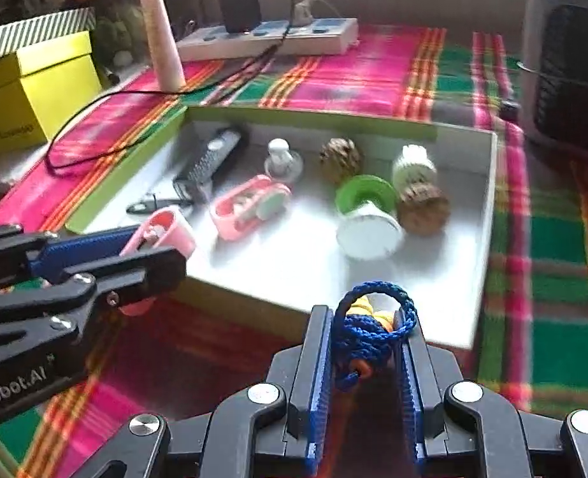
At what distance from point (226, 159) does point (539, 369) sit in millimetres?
236

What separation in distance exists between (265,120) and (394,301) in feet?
0.652

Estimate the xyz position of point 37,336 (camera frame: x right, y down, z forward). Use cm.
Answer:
(-6.8, 2.6, 8.5)

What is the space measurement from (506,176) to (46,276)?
267 millimetres

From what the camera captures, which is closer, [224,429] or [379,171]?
[224,429]

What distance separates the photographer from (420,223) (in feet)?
0.656

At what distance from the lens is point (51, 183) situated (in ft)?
1.140

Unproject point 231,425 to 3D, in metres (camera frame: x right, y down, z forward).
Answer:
(-0.014, 0.037, 0.073)

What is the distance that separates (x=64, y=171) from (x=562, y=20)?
0.450m

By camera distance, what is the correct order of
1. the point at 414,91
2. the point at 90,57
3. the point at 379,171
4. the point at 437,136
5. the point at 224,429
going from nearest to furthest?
the point at 224,429, the point at 437,136, the point at 379,171, the point at 414,91, the point at 90,57

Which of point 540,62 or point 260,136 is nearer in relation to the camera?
point 540,62

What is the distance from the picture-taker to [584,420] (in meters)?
0.058

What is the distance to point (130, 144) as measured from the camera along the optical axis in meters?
0.343

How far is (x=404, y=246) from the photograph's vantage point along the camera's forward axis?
0.683ft

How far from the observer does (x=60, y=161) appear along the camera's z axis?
1.219ft

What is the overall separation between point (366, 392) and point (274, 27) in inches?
18.15

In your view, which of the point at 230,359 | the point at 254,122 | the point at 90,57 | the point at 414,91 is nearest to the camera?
the point at 230,359

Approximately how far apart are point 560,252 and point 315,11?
0.445m

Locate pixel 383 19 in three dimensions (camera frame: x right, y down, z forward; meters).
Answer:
(0.129, -0.343, 0.533)

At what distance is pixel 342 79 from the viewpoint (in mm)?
367

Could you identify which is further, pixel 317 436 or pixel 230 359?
pixel 230 359

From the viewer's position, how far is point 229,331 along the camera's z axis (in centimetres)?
19.6

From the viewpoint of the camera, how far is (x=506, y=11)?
436mm
